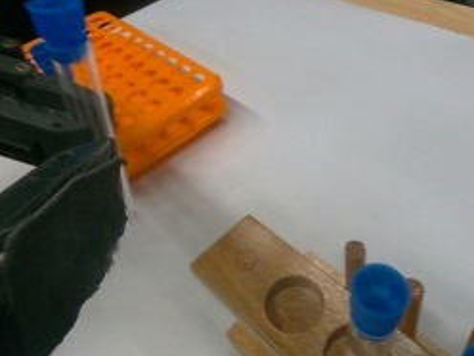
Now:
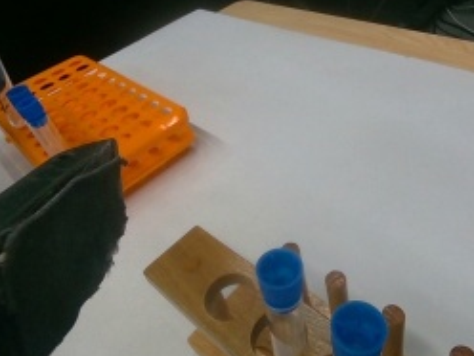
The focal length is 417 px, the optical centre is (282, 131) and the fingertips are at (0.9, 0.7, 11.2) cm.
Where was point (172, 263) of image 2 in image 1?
[224, 257]
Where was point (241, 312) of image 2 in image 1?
[308, 323]
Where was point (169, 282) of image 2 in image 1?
[221, 280]
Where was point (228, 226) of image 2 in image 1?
[266, 209]
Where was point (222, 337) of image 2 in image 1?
[287, 351]
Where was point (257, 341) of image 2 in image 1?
out of view
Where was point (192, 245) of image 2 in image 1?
[244, 238]
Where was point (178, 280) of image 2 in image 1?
[232, 279]
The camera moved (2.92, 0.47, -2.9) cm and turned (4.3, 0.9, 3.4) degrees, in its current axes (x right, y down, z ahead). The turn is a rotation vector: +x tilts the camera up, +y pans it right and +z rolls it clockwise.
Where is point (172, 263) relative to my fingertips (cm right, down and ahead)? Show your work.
Same point in image 1: (224, 257)
Lens distortion: small
Corrected for the turn = (224, 257) rotated by (-4.3, -0.9, -3.4) degrees = (224, 296)
Parallax in x = 224 − 172 = 52 px
Pixels from centre = 224 − 282 = -58 px
Depth = (focal length × move right − pixels from centre × move ahead) / parallax = (417 × 2.92 − (-58) × (-2.9)) / 52 = (1217.64 − 168.2) / 52 = 1049.44 / 52 = 20.2 cm
Right of the camera = (x − centre x) × depth / focal length = (172 − 282) × 20.2 / 417 = -5.3 cm
Down from the camera = (y − centre y) × depth / focal length = (263 − 131) × 20.2 / 417 = 6.4 cm
Offset = (right, down, depth) − fingertips = (-5.3, 6.4, 20.2) − (0.9, 0.7, 11.2) = (-6.2, 5.7, 9.0) cm
Between the fingers? no
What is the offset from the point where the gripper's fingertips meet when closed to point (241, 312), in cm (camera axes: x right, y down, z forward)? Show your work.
Same point in image 1: (308, 323)
Lens distortion: small
Corrected for the turn = (308, 323) rotated by (-4.3, -0.9, -3.4) degrees = (315, 360)
Parallax in x = 315 − 241 = 74 px
Pixels from centre = 315 − 282 = 33 px
Depth = (focal length × move right − pixels from centre × move ahead) / parallax = (417 × 2.92 − 33 × (-2.9)) / 74 = (1217.64 − (-95.7)) / 74 = 1313.34 / 74 = 17.7 cm
Right of the camera = (x − centre x) × depth / focal length = (241 − 282) × 17.7 / 417 = -1.7 cm
Down from the camera = (y − centre y) × depth / focal length = (312 − 131) × 17.7 / 417 = 7.7 cm
Offset = (right, down, depth) − fingertips = (-1.7, 7.7, 17.7) − (0.9, 0.7, 11.2) = (-2.6, 7.0, 6.5) cm
Between the fingers? no
